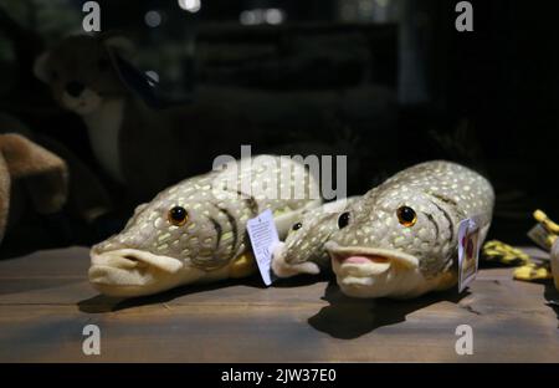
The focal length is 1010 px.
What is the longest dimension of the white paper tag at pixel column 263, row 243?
about 63 millimeters
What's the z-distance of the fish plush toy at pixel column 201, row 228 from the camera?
about 824 millimeters
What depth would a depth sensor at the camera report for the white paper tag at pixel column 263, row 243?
about 869 millimeters
